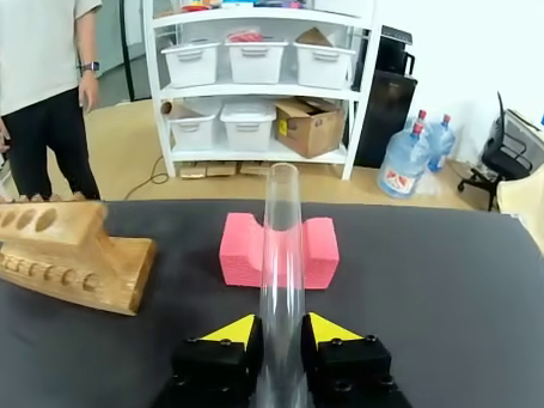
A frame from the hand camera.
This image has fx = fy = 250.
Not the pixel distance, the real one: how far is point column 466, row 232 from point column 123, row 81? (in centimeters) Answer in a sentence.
The Euclidean distance from point column 466, row 232 to point column 123, row 81 measures 381.2 cm.
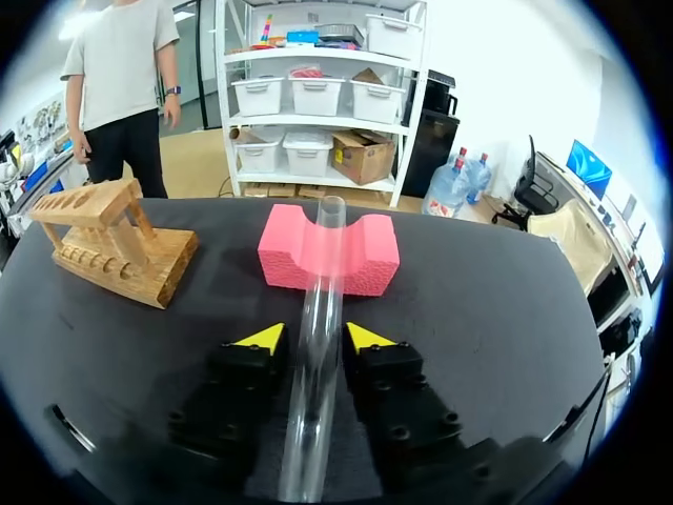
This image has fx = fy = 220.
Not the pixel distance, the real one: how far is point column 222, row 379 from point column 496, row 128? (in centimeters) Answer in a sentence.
The Euclidean distance from point column 222, row 379 to point column 496, row 128 measures 227.4 cm.
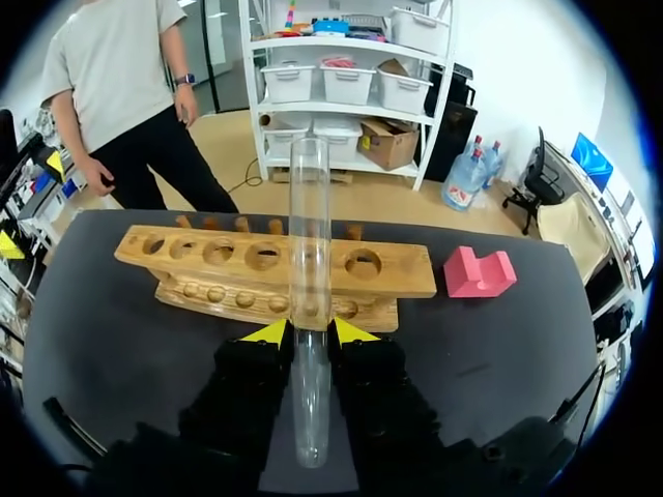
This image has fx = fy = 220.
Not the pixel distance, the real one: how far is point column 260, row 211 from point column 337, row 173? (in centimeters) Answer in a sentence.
The Euclidean distance from point column 260, row 211 to point column 337, row 173 measures 60.6 cm.
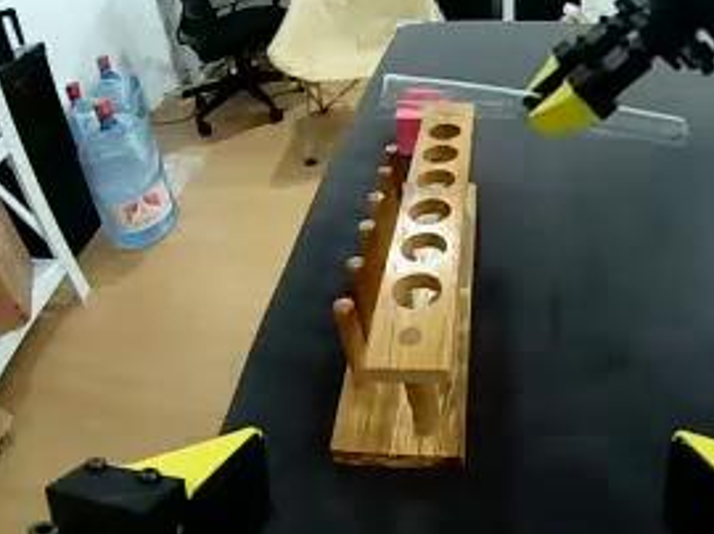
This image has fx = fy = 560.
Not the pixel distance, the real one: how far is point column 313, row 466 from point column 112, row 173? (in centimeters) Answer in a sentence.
The Euclidean distance from point column 313, row 466 to point column 112, row 173 measures 159.1 cm.
